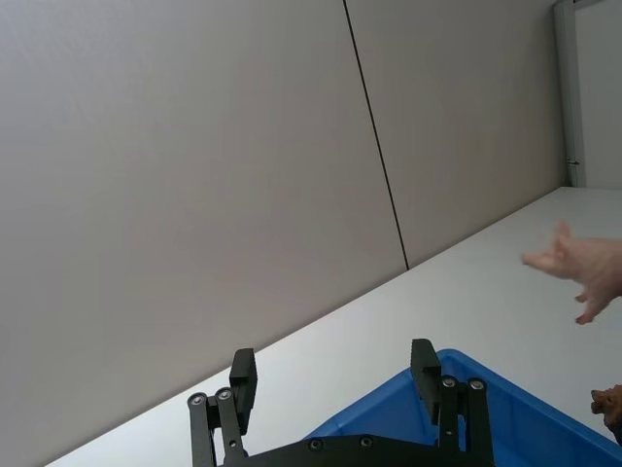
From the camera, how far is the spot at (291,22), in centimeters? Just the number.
50.2
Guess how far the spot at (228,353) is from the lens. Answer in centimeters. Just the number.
51.9
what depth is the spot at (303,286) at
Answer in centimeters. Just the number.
56.1
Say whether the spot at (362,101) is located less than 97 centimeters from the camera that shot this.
Yes
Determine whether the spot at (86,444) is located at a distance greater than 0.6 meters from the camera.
No
